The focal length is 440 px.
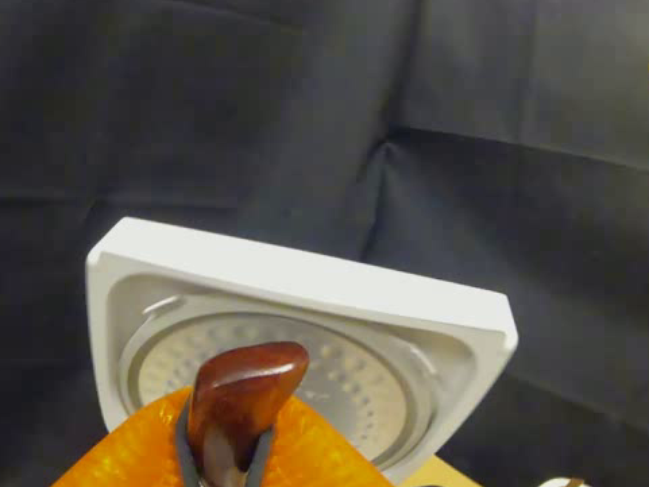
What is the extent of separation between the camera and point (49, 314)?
0.674 meters

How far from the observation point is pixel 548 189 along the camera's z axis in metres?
0.594

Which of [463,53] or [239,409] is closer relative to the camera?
[239,409]

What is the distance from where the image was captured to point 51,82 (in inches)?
21.17

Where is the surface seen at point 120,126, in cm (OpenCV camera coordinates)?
(-33.3, -22.2, 63.9)

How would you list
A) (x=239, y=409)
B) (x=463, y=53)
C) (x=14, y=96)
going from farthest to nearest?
(x=463, y=53) → (x=14, y=96) → (x=239, y=409)

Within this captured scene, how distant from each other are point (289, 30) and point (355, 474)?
82.7 centimetres

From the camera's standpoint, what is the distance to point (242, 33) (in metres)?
0.687

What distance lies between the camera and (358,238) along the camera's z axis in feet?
2.553

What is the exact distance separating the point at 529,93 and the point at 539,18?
148mm

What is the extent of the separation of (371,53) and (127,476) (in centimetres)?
76.4

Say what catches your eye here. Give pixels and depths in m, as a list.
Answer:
- dark brown wooden spoon (236, 399): 0.097 m

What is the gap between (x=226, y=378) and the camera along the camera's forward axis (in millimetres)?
95

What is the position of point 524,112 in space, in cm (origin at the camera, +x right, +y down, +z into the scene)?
(32.3, -21.4, 59.7)

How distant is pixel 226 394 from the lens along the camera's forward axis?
0.311 feet

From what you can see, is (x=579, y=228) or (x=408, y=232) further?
(x=408, y=232)

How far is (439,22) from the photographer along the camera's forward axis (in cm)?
63.1

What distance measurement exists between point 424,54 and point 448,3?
0.119 metres
